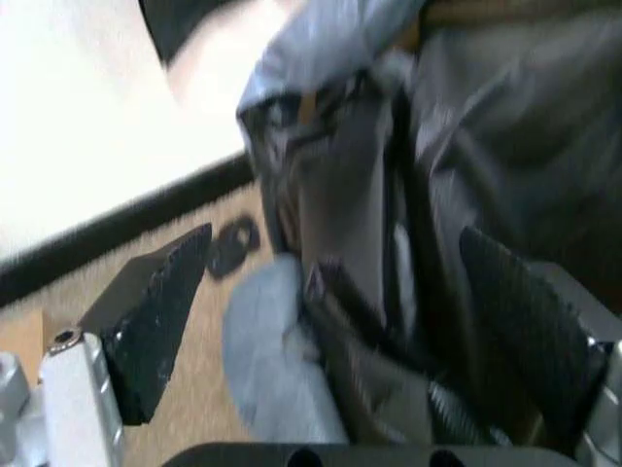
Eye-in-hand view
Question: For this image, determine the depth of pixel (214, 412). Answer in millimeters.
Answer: 362 millimeters

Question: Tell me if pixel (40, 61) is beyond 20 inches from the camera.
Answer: No

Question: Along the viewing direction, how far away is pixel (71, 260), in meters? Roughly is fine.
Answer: 0.43 meters

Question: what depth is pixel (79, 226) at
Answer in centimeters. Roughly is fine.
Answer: 41 centimeters

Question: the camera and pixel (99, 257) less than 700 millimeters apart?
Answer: Yes

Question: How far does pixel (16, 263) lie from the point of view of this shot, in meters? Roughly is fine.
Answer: 0.39 meters

